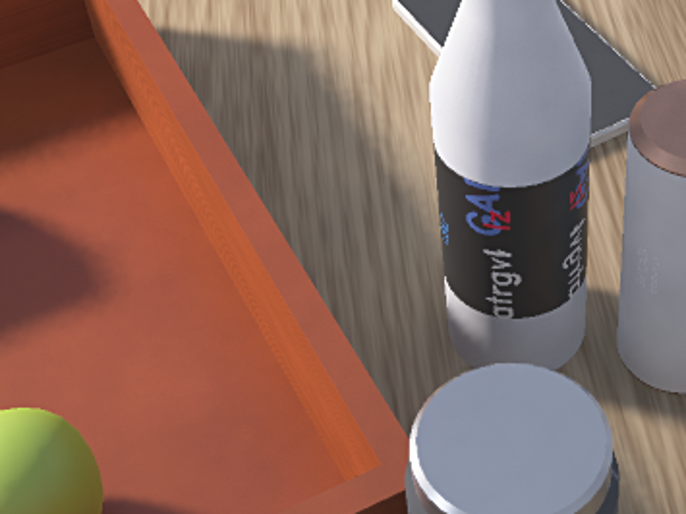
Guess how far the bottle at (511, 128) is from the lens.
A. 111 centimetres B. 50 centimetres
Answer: B
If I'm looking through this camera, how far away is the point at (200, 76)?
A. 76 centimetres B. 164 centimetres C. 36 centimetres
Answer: A
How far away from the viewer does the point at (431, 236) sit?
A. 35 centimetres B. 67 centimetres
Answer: B
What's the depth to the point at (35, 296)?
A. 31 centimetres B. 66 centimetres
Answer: B
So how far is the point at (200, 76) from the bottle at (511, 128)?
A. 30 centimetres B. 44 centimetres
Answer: A
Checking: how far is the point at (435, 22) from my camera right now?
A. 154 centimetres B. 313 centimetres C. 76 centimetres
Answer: C
